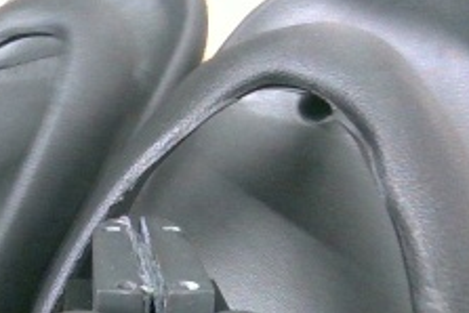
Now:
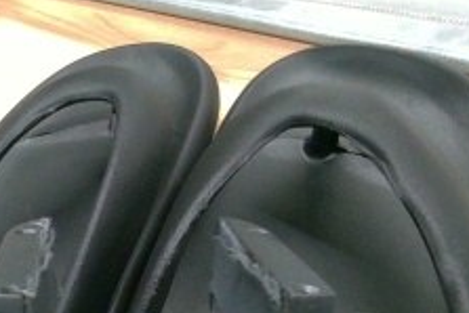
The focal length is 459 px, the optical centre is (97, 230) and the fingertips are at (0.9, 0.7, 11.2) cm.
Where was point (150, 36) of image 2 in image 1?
out of view
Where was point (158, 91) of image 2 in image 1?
[131, 23]
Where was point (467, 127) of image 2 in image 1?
out of view
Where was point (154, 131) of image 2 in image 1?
[112, 76]
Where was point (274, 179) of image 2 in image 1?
[255, 142]
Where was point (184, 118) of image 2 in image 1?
[160, 57]
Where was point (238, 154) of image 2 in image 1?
[185, 121]
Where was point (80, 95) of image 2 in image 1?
[25, 29]
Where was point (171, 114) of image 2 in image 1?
[143, 52]
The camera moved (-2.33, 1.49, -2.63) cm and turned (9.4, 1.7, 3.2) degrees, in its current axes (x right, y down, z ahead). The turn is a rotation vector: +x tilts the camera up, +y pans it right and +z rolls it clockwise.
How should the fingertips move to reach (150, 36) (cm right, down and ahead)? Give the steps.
In image 1: out of view, so can't triangulate
Depth by eye ≈ 27.6 cm
Right of the camera = (x − centre x) × depth / focal length = (150 − 97) × 27.6 / 459 = 3.2 cm
Down from the camera = (y − centre y) × depth / focal length = (36 − 230) × 27.6 / 459 = -11.7 cm
From the fingertips = (right, down, depth) − fingertips = (3.2, -11.7, 27.6) − (0.9, 0.7, 11.2) = (2.3, -12.4, 16.4) cm
Between the fingers? no
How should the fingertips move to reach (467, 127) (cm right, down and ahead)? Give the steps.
In image 1: out of view, so can't triangulate
Depth by eye ≈ 15.3 cm
Right of the camera ≈ 12.5 cm
Down from the camera ≈ -3.5 cm
From the fingertips = (right, down, depth) − fingertips = (12.5, -3.5, 15.3) − (0.9, 0.7, 11.2) = (11.6, -4.2, 4.1) cm
Between the fingers? no
